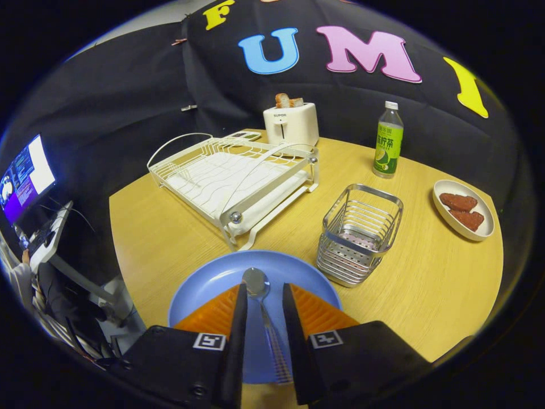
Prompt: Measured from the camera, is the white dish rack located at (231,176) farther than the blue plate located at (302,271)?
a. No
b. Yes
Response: b

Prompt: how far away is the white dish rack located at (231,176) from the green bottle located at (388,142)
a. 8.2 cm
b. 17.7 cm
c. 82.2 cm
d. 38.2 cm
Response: d

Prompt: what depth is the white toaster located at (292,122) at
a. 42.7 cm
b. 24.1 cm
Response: a

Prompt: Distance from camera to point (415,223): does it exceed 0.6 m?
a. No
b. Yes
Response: a

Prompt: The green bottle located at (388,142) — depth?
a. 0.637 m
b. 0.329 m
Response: b

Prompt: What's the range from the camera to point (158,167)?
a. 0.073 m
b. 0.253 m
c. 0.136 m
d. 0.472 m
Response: d

